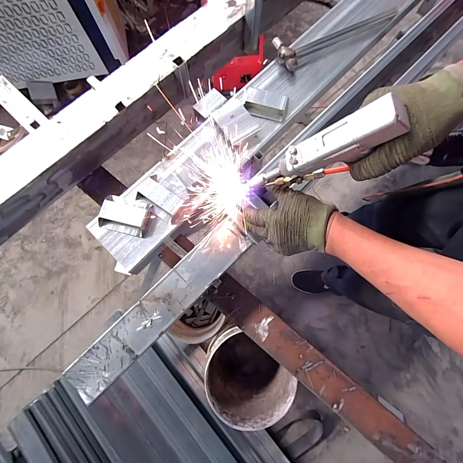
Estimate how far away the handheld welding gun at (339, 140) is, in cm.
33.7
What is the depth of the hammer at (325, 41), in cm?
66.4
